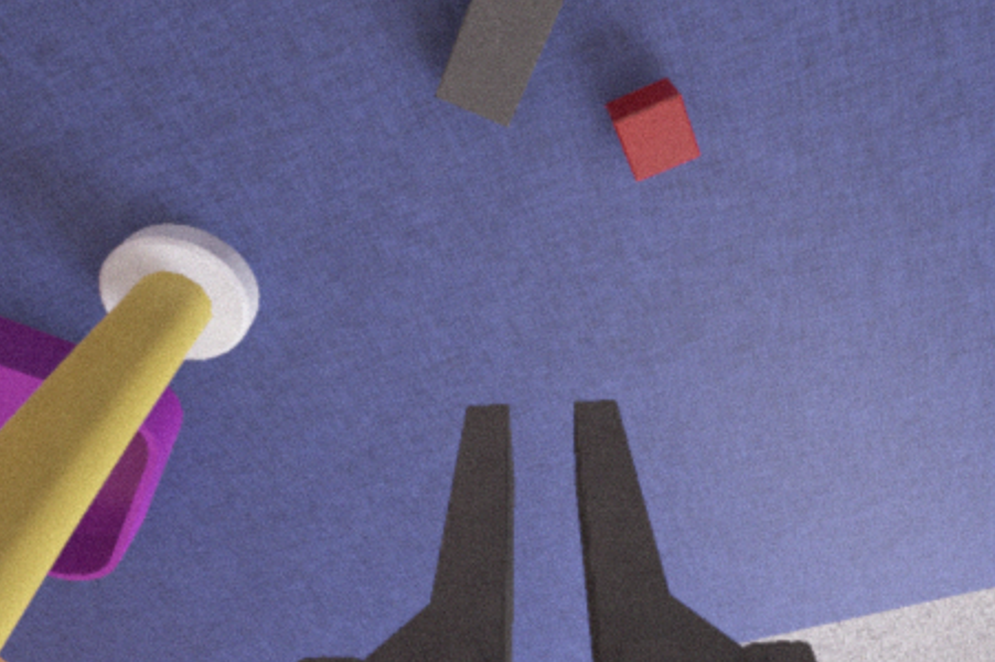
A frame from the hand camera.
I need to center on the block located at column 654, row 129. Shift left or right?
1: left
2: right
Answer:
2
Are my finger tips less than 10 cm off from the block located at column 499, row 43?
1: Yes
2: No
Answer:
2
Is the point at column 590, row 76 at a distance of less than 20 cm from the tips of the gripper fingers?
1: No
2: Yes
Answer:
1
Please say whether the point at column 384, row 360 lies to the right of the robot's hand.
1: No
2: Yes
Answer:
1
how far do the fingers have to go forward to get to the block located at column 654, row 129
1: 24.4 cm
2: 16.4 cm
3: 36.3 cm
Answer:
1
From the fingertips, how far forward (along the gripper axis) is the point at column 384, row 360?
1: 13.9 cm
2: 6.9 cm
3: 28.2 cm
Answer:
3
